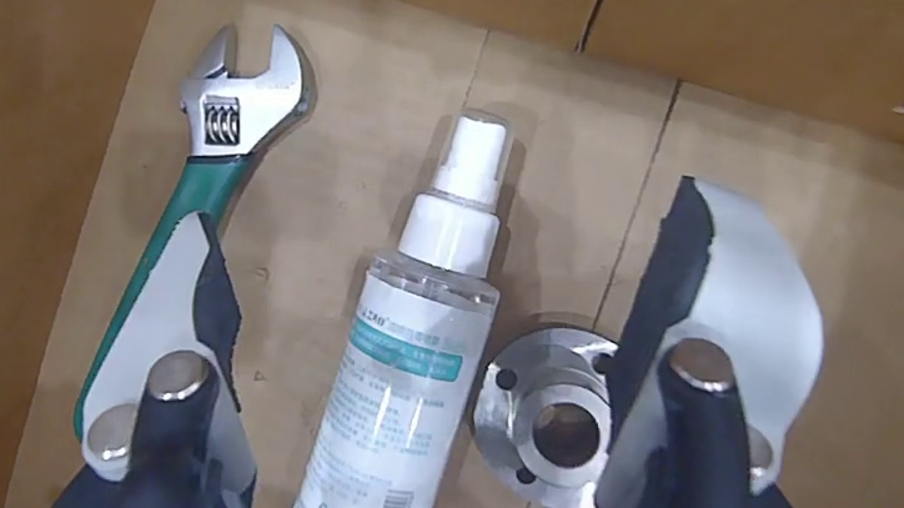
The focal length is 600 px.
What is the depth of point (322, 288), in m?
0.197
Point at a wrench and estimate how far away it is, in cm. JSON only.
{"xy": [234, 116], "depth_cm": 19.0}
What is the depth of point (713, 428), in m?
0.075
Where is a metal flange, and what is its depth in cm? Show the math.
Position in the image: (540, 418)
Edges: (537, 503), (546, 326)
Span in the image = sqrt((546 - 537)^2 + (503 - 326)^2) = 177 px
Actual span ≈ 5.4 cm
Depth = focal length * actual span / span in the image = 600 * 5.4 / 177 = 18.3 cm
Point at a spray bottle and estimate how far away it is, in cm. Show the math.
Position in the image: (417, 341)
Edges: (350, 332), (476, 372)
Span in the image = sqrt((476 - 350)^2 + (372 - 332)^2) = 132 px
Actual span ≈ 3.6 cm
Depth = focal length * actual span / span in the image = 600 * 3.6 / 132 = 16.4 cm
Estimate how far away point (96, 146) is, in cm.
19.9
